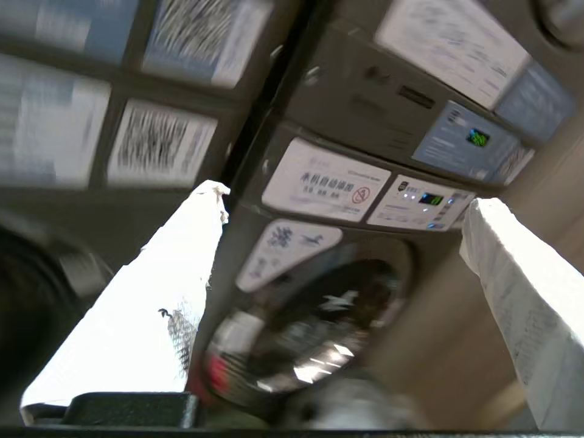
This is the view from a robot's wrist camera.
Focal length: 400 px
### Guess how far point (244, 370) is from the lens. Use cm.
81.0 cm

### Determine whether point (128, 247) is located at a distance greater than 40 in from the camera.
No

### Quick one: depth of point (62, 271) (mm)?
451 mm

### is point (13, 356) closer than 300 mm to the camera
No

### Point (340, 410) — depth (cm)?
100.9 cm

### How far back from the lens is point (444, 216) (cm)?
80.8 cm

